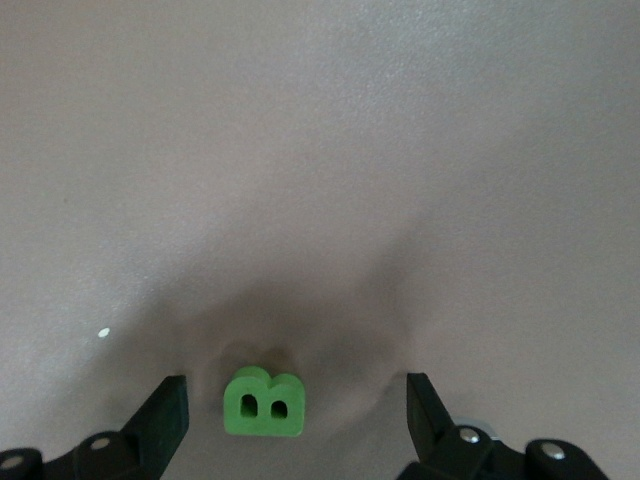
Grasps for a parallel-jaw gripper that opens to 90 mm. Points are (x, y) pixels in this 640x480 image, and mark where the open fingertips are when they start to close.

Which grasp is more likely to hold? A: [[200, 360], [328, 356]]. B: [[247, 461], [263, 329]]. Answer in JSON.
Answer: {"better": "B", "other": "slips"}

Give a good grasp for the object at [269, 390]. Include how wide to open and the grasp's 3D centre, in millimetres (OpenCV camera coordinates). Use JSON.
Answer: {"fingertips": [[266, 341], [266, 449]], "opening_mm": 47, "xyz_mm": [-22, 63, 155]}

